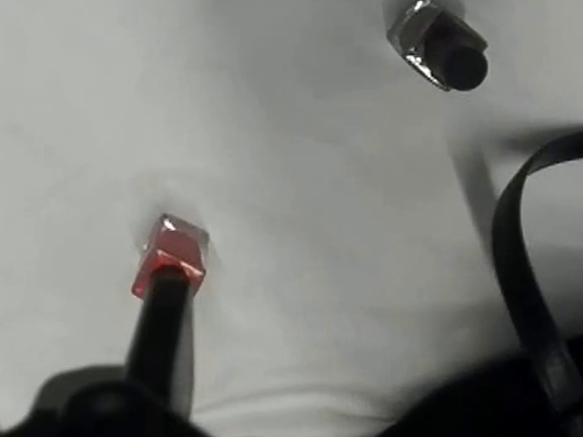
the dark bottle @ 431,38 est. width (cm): 2.9
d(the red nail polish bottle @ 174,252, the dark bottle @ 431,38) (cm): 16.1
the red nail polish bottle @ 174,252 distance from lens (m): 0.445
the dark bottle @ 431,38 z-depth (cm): 38.2
